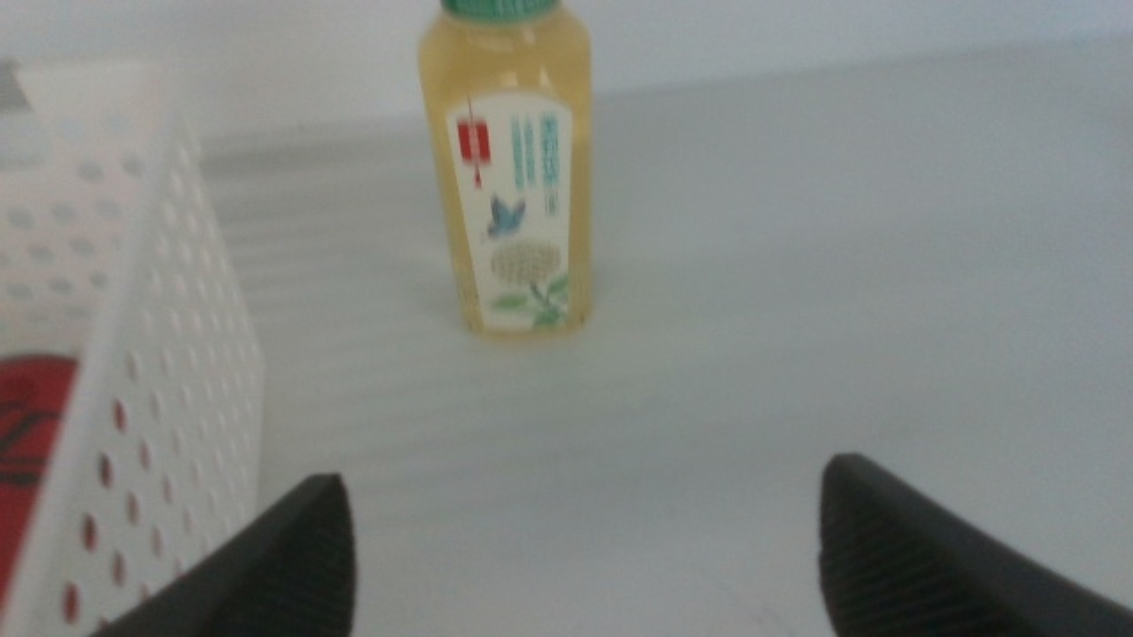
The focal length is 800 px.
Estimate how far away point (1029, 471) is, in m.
0.30
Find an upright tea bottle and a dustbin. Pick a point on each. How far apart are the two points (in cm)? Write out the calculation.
Upright tea bottle: pixel (508, 168), depth: about 27.9 cm
Dustbin: pixel (123, 354), depth: about 18.4 cm
Offset across the image: about 10.1 cm
Depth offset = 27.9 - 18.4 = 9.5 cm
Distance = sqrt(offset across the image^2 + depth offset^2) = sqrt(10.1^2 + 9.5^2) = 13.9 cm
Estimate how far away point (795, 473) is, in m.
0.31
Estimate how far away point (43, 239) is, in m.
0.29
